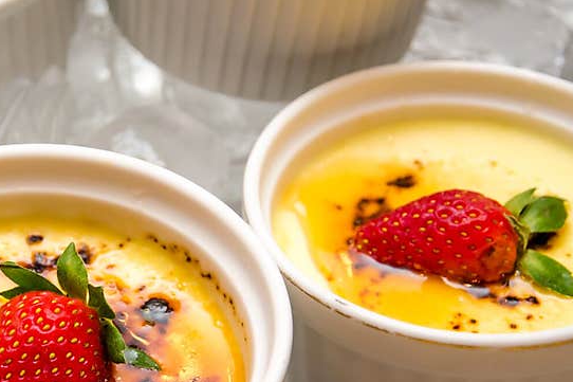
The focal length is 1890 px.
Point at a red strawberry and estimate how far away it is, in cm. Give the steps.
Pixel: (469, 238)
Edge pixels: (355, 232), (571, 274)
Apparent size = √((571 − 355)² + (274 − 232)²) = 220 px
Real size ≈ 4.2 cm
Distance from the camera = focal length × real size / apparent size = 1890 × 4.2 / 220 = 36.1 cm
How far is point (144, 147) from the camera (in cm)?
43.7
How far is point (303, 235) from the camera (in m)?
0.37
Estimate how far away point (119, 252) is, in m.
0.36
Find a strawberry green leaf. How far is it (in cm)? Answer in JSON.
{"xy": [549, 274], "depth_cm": 35.9}
